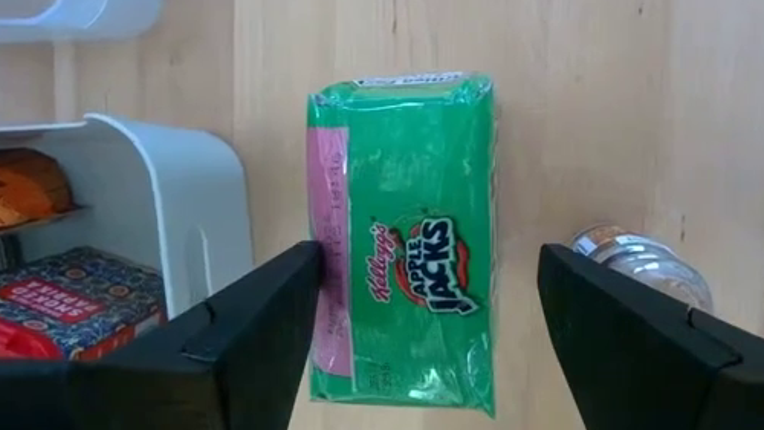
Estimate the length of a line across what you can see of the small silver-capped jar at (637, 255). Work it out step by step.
True size ≈ 5.4 cm
Edge pixels: (584, 231), (710, 290)
Apparent size = sqrt((710 - 584)^2 + (290 - 231)^2) = 139 px
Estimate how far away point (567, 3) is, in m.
0.206
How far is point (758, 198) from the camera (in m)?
0.203
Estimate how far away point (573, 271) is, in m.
0.089
